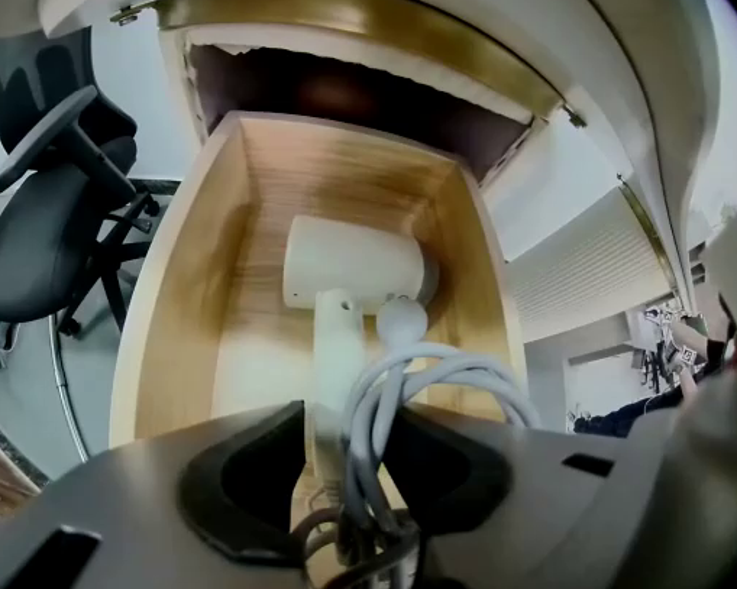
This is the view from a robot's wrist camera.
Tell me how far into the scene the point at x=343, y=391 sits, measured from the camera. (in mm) 101
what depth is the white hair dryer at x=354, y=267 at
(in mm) 137
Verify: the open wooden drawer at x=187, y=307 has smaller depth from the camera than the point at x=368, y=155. yes
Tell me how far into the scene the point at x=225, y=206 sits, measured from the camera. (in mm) 135
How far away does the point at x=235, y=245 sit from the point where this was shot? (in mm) 164
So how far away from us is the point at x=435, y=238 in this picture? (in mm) 205
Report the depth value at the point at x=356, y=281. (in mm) 139
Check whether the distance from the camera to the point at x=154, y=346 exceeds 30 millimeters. yes
